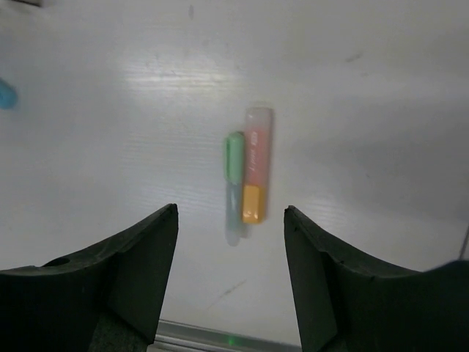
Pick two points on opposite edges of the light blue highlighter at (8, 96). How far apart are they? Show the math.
Real size ≈ 2.6 cm
Edge pixels: (8, 85), (8, 108)
Apparent size = 108 - 85 = 23 px
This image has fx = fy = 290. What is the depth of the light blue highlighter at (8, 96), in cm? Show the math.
Distance from the camera = focal length · real size / apparent size = 290 · 2.6 / 23 = 32.8 cm
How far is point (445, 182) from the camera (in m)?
0.258
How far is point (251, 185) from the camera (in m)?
0.287
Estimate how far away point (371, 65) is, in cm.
24.1
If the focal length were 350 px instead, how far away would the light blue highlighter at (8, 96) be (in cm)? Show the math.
Distance from the camera = focal length · real size / apparent size = 350 · 2.6 / 23 = 39.6 cm
